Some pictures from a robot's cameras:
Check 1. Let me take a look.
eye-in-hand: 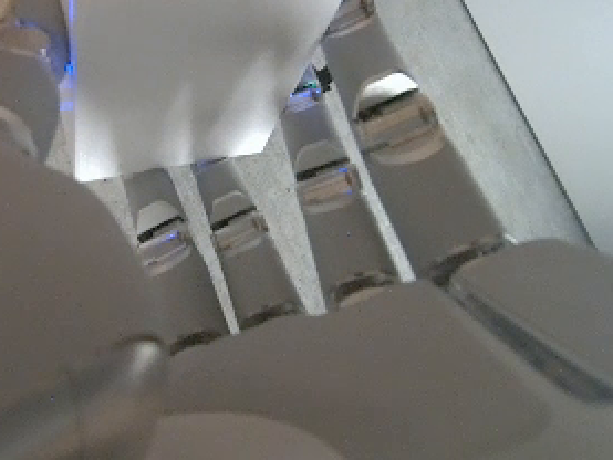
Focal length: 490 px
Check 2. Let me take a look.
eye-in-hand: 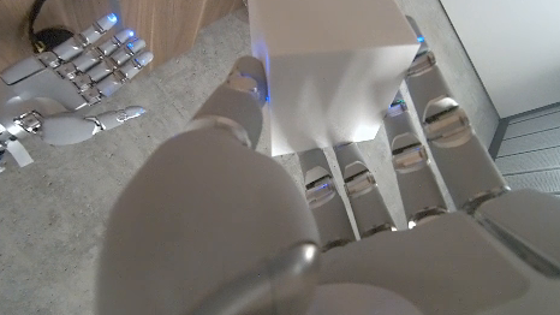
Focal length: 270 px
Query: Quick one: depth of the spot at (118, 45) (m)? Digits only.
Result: 0.47
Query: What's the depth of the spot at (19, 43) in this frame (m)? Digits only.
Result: 0.52
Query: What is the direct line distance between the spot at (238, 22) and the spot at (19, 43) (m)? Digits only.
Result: 0.73
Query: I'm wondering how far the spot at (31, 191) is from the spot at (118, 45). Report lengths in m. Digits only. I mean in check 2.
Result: 0.54
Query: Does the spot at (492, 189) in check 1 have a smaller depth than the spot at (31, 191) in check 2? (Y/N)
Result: N
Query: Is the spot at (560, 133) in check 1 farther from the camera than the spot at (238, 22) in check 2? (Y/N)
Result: Y
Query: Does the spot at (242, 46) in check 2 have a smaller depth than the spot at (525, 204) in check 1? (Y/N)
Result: Y
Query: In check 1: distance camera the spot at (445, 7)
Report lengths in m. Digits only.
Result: 2.18
